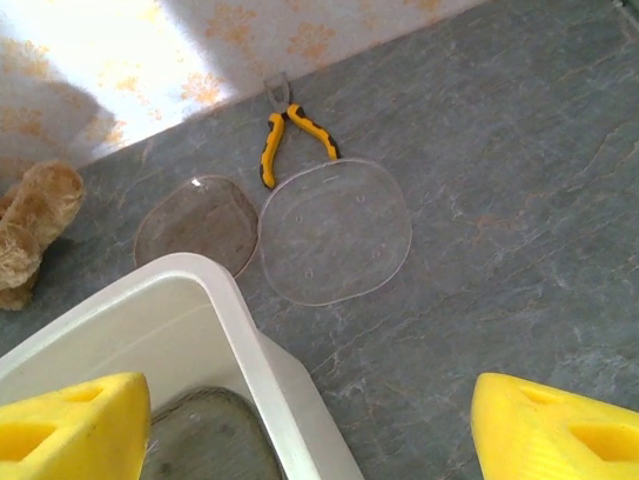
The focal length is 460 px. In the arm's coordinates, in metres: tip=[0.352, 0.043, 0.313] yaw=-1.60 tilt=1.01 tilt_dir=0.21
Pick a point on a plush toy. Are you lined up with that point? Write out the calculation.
Plush toy: at (0, 238)
Spot straight below the gripper: (453, 454)
Error right in the image: about -0.376 m
Error up in the image: about 0.182 m
Image right, in the arm's axes = (cos(yaw), sin(yaw)) = (cos(-1.60), sin(-1.60)) = (-0.029, -1.000)
Image up, in the arm's axes = (-sin(yaw), cos(yaw)) = (1.000, -0.029)
Move = error right * image right + error up * image up = -0.376 * (-0.029, -1.000) + 0.182 * (1.000, -0.029) = (0.193, 0.371) m
Target = tip + move = (0.352, 0.043) + (0.193, 0.371) = (0.545, 0.414) m
Length of the move = sqrt(0.193^2 + 0.371^2) = 0.418 m
Lined up (within 0.02 m)? 0.418 >= 0.02, so no
